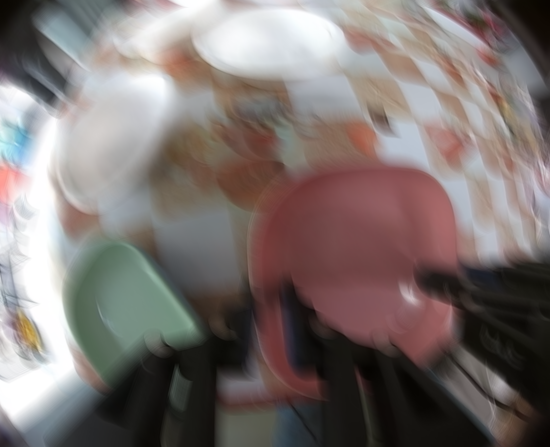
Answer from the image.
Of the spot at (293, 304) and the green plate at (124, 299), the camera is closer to the spot at (293, 304).
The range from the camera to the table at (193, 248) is 17.2 cm.
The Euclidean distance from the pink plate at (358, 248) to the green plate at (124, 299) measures 21.1 cm.
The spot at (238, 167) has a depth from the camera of 17.5 cm.
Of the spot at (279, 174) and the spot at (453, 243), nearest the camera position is the spot at (453, 243).
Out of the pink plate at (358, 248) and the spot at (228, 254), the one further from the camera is the spot at (228, 254).
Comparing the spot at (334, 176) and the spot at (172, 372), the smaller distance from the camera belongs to the spot at (172, 372).
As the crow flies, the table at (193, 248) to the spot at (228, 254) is 3.1 cm.
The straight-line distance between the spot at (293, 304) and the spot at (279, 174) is 11.4 cm.
